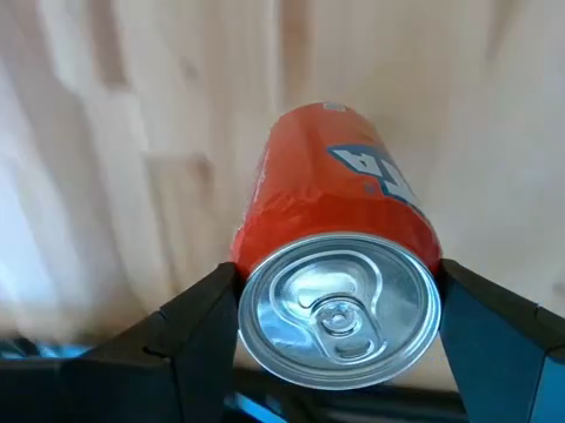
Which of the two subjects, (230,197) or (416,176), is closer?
(416,176)

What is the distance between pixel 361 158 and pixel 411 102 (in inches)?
4.00

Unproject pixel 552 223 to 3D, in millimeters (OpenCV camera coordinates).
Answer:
(160, 7, 216)

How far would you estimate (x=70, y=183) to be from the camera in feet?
0.87

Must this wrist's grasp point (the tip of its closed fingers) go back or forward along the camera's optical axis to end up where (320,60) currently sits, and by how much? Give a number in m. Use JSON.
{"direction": "forward", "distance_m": 0.090}

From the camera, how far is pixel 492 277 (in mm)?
240

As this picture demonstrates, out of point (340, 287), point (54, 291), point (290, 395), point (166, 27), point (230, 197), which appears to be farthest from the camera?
point (54, 291)

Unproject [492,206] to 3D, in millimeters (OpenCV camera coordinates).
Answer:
(124, -3, 218)

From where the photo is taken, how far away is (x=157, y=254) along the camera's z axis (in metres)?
0.28

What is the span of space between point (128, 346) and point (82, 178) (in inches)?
9.10

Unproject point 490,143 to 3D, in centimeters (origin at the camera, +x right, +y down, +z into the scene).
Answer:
(11.3, -3.7, 20.2)

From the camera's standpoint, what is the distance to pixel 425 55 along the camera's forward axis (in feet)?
0.62

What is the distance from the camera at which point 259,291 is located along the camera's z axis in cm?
9.9

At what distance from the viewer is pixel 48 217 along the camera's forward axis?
11.14 inches

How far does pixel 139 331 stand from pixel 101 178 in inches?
8.57

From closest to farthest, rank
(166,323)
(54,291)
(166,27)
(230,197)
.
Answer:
(166,323), (166,27), (230,197), (54,291)

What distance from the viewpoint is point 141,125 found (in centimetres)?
23.5

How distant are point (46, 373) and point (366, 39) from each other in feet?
0.64

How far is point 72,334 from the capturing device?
1.121 ft

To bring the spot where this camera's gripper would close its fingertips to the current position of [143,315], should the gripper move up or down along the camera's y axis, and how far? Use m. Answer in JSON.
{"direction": "down", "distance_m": 0.065}

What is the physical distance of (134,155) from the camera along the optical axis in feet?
0.81

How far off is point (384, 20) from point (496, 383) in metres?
0.17

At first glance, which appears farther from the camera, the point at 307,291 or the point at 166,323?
the point at 307,291

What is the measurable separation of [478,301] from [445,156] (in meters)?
0.15

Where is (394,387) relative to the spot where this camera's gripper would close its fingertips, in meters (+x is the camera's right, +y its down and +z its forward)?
(0.074, 0.120, 0.189)

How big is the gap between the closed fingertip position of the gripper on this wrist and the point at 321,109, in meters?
0.09

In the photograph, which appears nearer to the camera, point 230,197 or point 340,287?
point 340,287
